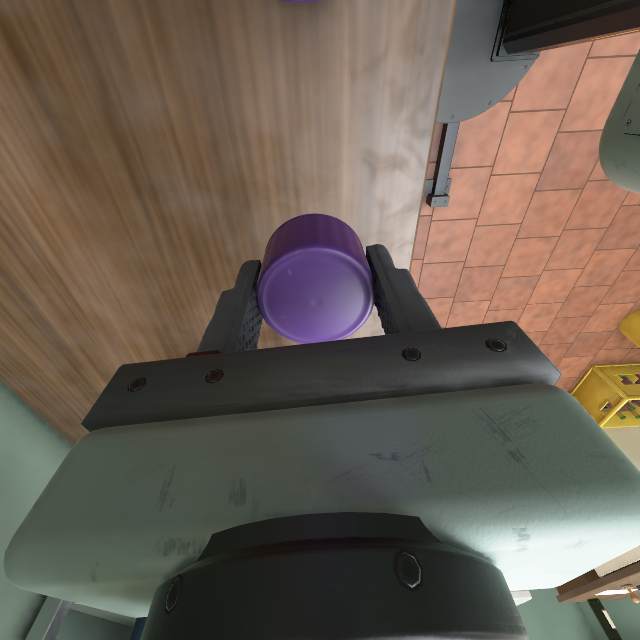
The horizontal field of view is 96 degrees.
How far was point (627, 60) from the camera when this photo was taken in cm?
92.3

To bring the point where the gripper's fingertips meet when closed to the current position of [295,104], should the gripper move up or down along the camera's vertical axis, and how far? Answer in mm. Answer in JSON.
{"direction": "up", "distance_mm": 154}

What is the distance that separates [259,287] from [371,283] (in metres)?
0.051

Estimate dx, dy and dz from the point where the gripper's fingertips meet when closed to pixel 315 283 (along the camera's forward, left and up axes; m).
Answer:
(-0.032, -0.001, -0.013)

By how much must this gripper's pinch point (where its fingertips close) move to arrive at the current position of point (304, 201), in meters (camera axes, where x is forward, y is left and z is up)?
(0.131, 0.013, 0.092)

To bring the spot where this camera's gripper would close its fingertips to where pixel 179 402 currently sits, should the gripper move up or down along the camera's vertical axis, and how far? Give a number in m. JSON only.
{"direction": "down", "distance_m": 0.049}

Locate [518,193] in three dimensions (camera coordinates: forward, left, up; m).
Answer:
(1.165, -0.806, 0.514)

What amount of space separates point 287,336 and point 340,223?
64 millimetres

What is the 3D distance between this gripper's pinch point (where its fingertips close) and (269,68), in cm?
18.8

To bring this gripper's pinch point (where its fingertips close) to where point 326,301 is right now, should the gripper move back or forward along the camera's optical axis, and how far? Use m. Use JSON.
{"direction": "back", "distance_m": 0.026}

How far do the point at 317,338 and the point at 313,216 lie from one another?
6.2 centimetres

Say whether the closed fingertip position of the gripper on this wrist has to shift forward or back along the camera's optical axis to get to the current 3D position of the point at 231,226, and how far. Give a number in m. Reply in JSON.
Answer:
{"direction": "forward", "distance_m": 0.143}

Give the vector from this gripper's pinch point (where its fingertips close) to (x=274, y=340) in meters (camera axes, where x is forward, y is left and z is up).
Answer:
(0.245, 0.062, -0.058)

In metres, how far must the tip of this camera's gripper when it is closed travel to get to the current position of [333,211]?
0.162

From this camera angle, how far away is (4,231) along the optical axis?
0.982ft

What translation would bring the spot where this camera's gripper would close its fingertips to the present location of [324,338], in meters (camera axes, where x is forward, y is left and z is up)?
(-0.012, -0.005, -0.039)

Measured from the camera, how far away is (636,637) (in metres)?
2.065

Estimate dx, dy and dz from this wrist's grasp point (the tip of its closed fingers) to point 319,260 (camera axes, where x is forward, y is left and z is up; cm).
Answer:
(-3.9, -0.3, -0.4)

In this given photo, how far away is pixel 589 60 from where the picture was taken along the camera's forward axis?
0.920 meters

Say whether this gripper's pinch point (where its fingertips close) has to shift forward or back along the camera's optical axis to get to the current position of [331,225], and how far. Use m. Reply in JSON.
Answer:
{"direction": "back", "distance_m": 0.023}
